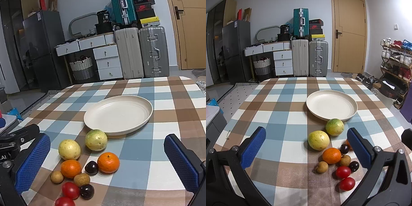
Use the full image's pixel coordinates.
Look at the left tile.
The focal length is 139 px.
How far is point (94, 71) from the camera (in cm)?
221.3
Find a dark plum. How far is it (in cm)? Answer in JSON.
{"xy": [91, 167], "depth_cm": 23.2}
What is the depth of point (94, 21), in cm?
214.0
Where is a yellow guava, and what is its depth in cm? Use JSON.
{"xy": [69, 150], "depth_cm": 25.9}
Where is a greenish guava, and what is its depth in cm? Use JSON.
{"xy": [96, 140], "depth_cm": 27.4}
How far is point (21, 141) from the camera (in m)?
0.136
